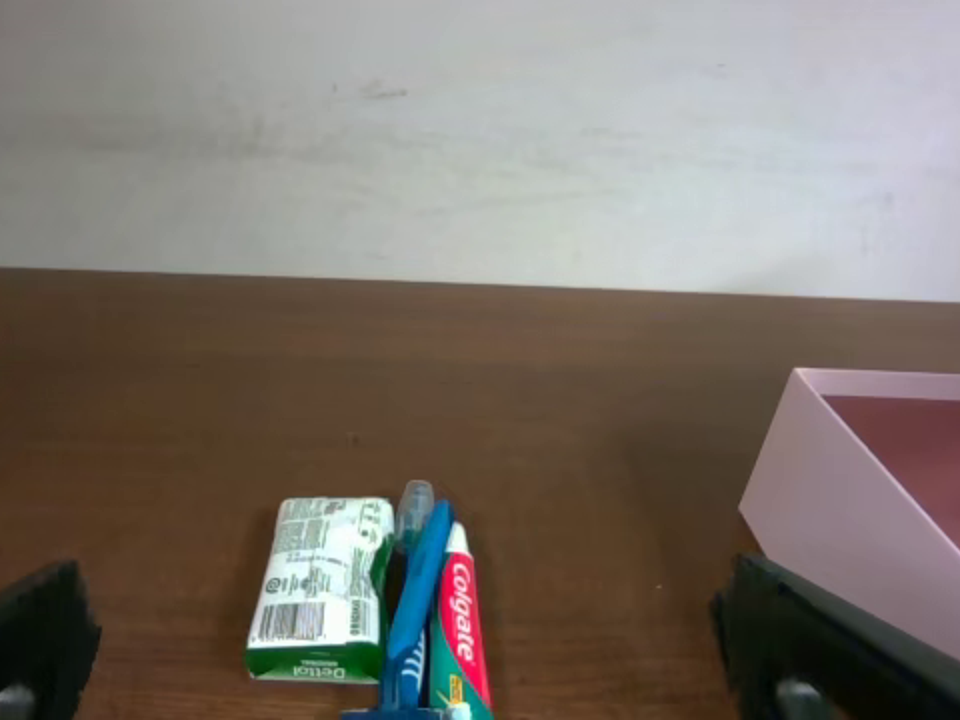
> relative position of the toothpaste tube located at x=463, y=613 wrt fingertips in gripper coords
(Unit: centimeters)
right 2.1cm, down 14.2cm, forward 12.7cm
